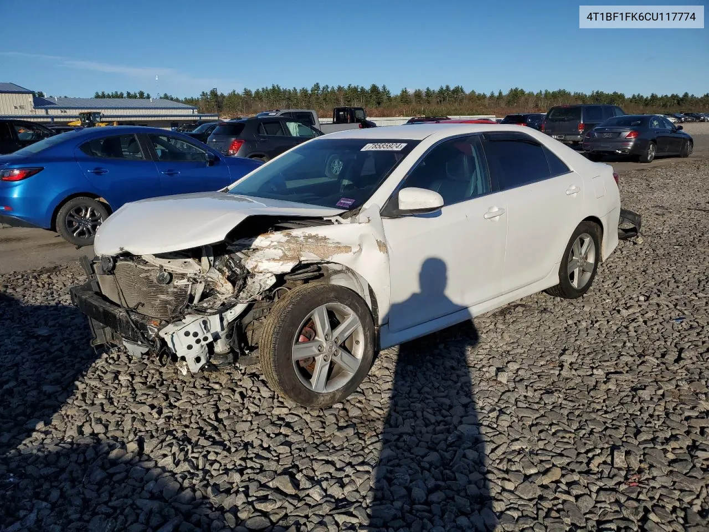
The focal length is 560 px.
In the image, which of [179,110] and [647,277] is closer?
[647,277]

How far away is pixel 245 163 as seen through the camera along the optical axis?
942 centimetres

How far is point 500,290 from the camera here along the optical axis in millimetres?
4453

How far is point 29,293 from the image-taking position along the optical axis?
5.91 metres

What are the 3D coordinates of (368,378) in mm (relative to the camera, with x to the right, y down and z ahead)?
(97, 801, 3969)

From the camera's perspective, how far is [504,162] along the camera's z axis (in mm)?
4582

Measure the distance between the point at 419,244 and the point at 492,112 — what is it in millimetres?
60671

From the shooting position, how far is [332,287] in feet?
11.1

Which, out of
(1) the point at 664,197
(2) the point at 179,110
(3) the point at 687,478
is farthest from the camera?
(2) the point at 179,110

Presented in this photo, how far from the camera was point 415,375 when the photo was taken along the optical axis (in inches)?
156

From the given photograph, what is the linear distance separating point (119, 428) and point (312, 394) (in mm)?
1199

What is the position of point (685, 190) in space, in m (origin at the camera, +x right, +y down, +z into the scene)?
(7.34, -1.68, 12.34)

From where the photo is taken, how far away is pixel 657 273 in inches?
247

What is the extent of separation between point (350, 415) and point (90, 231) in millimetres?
6214

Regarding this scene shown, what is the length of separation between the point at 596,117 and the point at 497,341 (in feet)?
66.3

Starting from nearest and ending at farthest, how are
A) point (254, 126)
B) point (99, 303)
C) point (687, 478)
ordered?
point (687, 478), point (99, 303), point (254, 126)

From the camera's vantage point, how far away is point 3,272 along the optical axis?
6.84m

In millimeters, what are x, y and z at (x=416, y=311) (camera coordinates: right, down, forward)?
(432, 316, 3850)

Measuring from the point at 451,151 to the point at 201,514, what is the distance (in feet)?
9.88

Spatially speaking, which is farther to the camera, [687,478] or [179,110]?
[179,110]

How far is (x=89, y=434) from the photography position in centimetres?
334

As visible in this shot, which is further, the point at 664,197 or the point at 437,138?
the point at 664,197

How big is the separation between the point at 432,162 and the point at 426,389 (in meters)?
1.64
